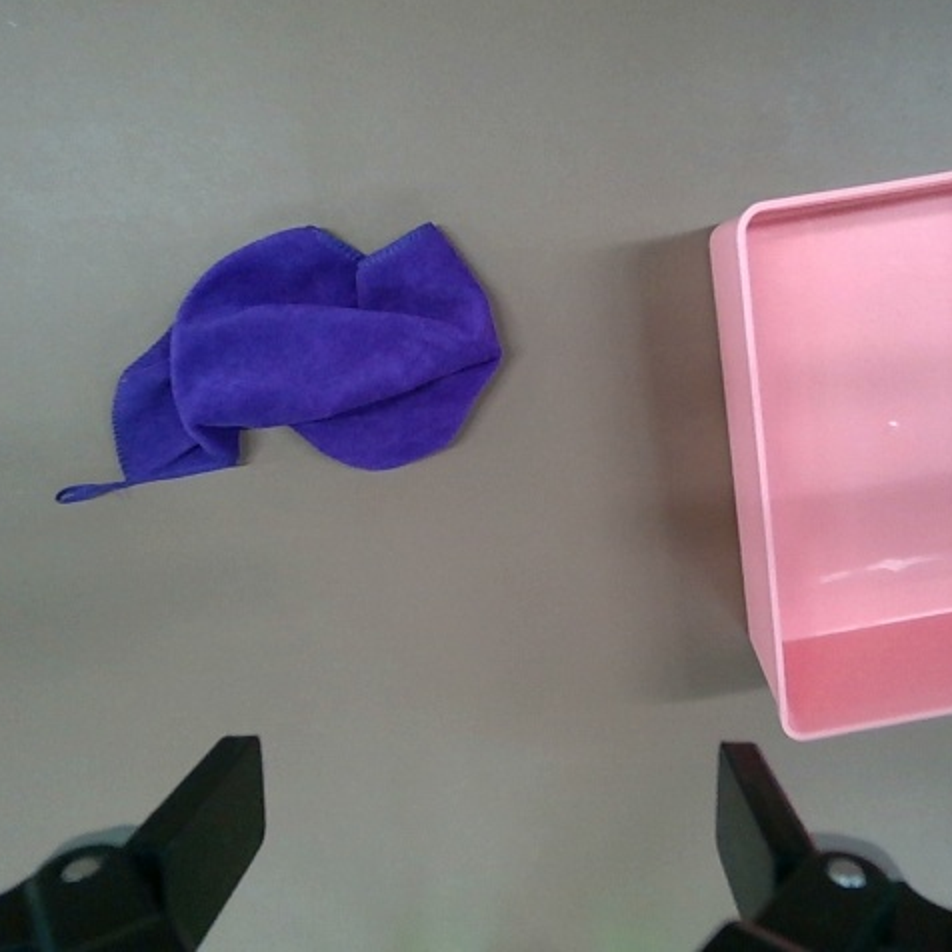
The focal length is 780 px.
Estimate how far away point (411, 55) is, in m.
0.45
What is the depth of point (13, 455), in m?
0.51
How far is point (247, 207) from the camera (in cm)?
47.0
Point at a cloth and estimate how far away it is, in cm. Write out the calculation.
Position in the image: (313, 363)
Opposite edges: (125, 371), (497, 332)
Apparent span = √((497 - 125)² + (371 - 332)²) = 374 px
Actual span ≈ 23.1 cm
Distance = focal length · actual span / apparent span = 780 · 23.1 / 374 = 48.2 cm
